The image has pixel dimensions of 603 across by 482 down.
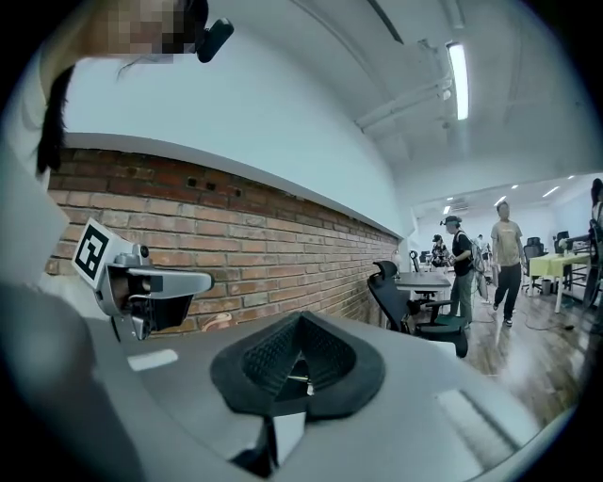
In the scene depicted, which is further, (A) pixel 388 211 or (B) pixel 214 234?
(A) pixel 388 211

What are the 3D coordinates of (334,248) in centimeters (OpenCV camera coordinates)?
(25.5, 4.9, 103.5)

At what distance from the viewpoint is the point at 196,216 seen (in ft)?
1.533

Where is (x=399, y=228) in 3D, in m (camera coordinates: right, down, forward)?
(1.772, -0.237, 2.268)

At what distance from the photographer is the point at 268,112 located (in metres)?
0.575

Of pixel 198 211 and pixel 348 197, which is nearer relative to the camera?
pixel 198 211

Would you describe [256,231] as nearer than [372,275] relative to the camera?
Yes

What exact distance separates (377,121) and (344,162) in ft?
4.184

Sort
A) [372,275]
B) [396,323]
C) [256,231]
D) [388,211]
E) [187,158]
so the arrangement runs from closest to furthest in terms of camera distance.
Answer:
[187,158] → [256,231] → [396,323] → [372,275] → [388,211]

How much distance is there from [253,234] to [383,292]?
1.092 metres

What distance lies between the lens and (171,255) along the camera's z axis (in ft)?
1.296

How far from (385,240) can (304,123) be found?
6.376ft

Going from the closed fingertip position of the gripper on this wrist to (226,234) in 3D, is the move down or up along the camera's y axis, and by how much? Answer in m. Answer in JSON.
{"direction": "up", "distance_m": 0.080}

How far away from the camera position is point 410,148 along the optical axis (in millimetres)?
2170

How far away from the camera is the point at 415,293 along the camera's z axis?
2.454 metres

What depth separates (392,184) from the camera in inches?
96.25

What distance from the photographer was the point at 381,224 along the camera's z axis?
1.487m

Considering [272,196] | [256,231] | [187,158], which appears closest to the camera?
[187,158]

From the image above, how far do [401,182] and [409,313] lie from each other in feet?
9.245

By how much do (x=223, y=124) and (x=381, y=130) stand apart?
2.630 meters

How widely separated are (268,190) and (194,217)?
379 mm

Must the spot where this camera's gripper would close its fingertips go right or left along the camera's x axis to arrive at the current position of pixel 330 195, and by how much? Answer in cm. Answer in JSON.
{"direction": "right", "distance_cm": 18.4}

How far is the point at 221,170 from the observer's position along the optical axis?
0.506 m

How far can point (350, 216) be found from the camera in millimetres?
1245

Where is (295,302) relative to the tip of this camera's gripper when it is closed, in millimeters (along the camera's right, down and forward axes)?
(-20, 278, 630)

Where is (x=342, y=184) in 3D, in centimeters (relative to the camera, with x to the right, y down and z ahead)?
(29.8, -40.7, 95.0)

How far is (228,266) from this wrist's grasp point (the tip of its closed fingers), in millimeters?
515
